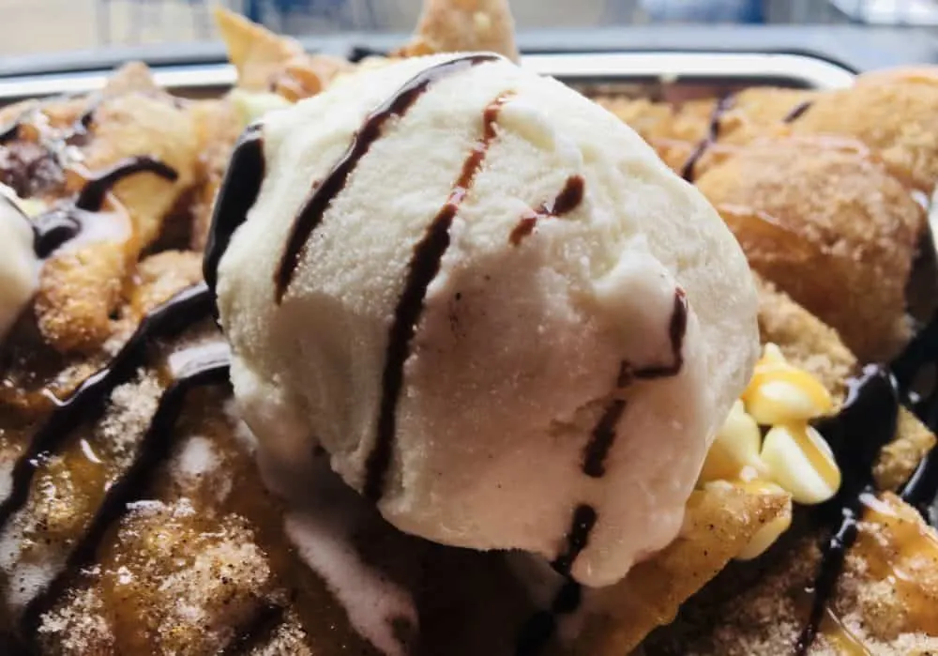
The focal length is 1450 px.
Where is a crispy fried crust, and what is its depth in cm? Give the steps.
Position in the image: (824, 233)
Edge pixels: (744, 148), (909, 334)
Apparent span = sqrt((909 - 744)^2 + (334 - 148)^2) = 249 px
True span ≈ 3.6 cm
Depth = focal length * true span / apparent span = 1450 * 3.6 / 249 = 21.0 cm
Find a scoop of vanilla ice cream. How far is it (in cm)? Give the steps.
Position in the image: (499, 322)
Edge pixels: (263, 149), (698, 465)
Apparent span = sqrt((698 - 263)^2 + (465 - 149)^2) = 538 px
True span ≈ 5.8 cm
Depth = focal length * true span / apparent span = 1450 * 5.8 / 538 = 15.6 cm
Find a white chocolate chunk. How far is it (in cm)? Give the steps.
Position in the image: (801, 463)
Edge pixels: (771, 430), (831, 496)
Apparent span = sqrt((831 - 771)^2 + (496 - 430)^2) = 89 px
True span ≈ 1.1 cm
Depth = focal length * true span / apparent span = 1450 * 1.1 / 89 = 17.9 cm
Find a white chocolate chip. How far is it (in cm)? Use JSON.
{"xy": [733, 448], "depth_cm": 17.7}
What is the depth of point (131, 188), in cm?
20.3
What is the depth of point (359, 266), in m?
0.157
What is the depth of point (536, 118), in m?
0.156
